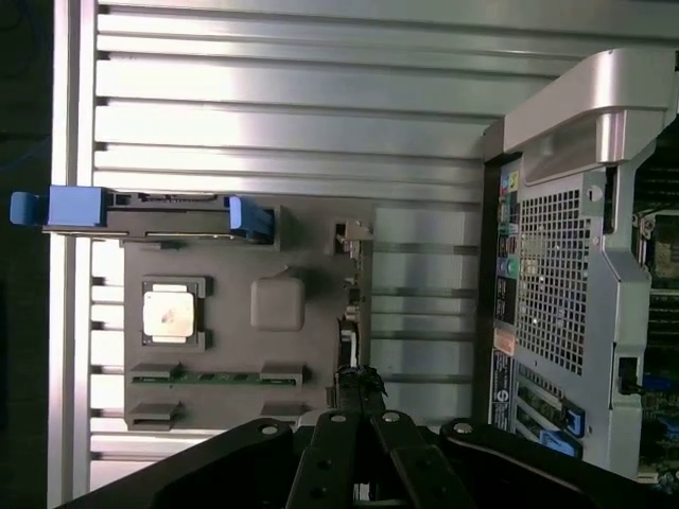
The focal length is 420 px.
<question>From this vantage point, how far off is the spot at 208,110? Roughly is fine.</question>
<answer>14 inches</answer>
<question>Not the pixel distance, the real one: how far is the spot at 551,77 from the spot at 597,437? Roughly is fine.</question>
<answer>12 inches</answer>
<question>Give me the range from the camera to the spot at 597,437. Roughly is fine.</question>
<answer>9 inches</answer>
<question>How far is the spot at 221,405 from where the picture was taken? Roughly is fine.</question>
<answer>15 inches</answer>
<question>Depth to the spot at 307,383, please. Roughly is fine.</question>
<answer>15 inches</answer>
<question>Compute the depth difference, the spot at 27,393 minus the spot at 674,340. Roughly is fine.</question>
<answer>32 inches</answer>
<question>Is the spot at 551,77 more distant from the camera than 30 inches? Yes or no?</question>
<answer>No</answer>
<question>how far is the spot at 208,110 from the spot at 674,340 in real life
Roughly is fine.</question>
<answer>18 inches</answer>
